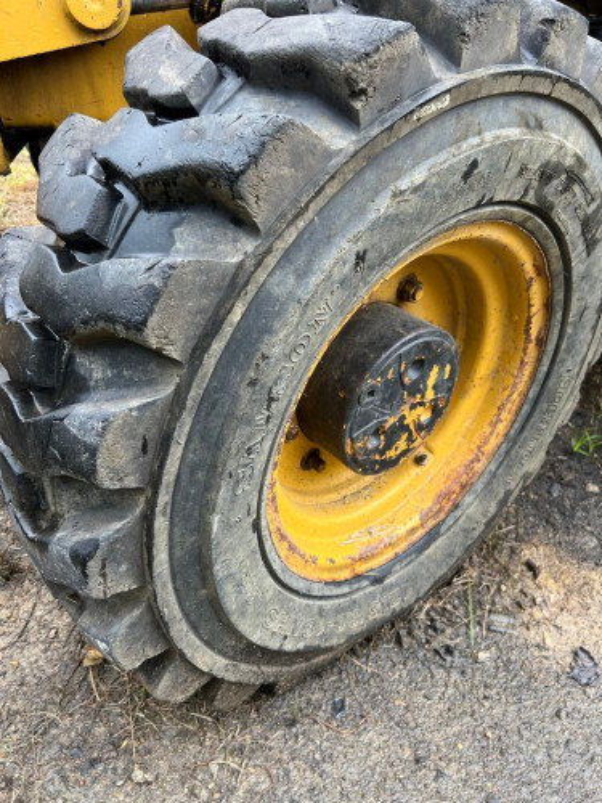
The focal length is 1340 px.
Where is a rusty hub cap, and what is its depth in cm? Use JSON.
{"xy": [403, 410], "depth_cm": 159.9}
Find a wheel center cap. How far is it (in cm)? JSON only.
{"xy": [379, 389], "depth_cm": 156.5}
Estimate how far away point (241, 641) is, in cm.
155.0
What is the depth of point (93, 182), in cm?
138.7
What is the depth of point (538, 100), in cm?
148.4
